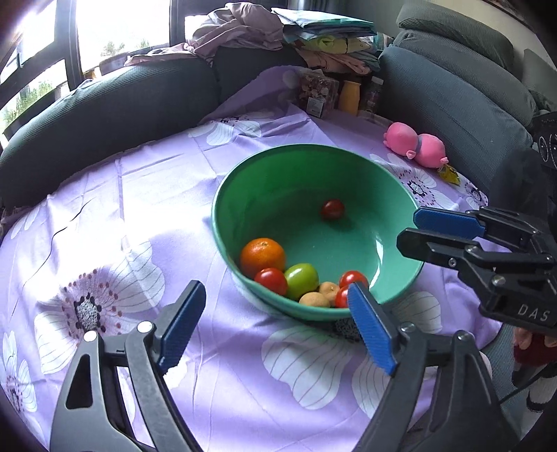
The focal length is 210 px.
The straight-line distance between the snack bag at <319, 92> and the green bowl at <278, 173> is 37.6 centimeters.
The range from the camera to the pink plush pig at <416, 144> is 42.2 centimeters.
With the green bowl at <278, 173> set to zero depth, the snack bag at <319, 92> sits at 21.5 centimeters.
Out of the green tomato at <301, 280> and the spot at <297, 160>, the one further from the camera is the spot at <297, 160>.
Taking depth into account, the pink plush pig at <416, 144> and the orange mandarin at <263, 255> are 48.2 centimeters apart.
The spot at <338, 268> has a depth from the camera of 23.0 centimeters.
